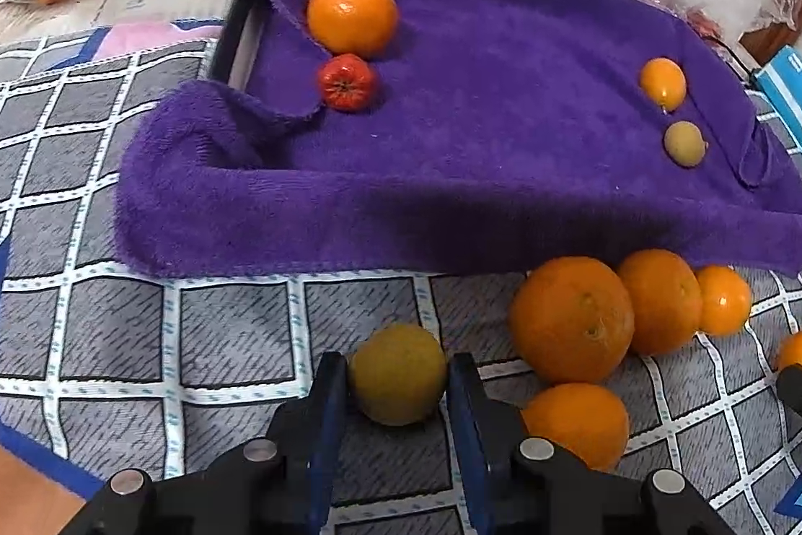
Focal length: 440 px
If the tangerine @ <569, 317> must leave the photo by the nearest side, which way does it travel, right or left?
Right

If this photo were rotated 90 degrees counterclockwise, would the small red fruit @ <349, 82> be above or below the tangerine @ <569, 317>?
Below

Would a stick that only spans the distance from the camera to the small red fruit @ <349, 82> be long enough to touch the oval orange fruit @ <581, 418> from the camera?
Yes

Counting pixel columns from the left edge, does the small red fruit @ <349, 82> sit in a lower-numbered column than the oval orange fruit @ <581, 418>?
Yes

